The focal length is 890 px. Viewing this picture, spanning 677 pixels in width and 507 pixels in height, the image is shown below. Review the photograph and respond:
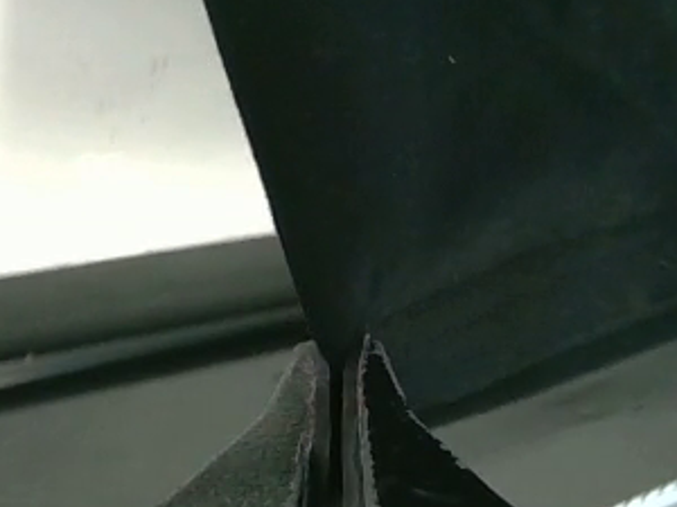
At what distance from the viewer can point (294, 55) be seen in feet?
0.631

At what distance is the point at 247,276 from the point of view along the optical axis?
0.787 feet

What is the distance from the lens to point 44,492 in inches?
9.09

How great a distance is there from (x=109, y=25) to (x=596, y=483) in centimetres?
27.0

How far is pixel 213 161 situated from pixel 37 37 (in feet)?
0.170

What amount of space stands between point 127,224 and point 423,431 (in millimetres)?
130

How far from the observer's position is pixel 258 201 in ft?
0.758

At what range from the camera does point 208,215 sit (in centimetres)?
22.6

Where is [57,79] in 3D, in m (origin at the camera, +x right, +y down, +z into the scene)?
(-0.061, -0.038, 0.193)

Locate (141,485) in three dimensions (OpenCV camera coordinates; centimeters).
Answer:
(-5.5, 6.5, 24.6)

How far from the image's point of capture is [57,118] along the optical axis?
0.196 metres

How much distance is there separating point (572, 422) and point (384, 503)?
0.271 m

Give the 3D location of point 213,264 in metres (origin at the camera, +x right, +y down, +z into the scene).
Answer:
(-0.033, 0.003, 0.233)

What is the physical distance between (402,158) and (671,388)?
0.210 metres

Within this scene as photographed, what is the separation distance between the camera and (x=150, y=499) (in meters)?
0.249

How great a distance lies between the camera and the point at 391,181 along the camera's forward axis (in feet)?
0.687

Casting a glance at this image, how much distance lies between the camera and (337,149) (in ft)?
0.668

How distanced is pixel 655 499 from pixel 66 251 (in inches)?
11.62
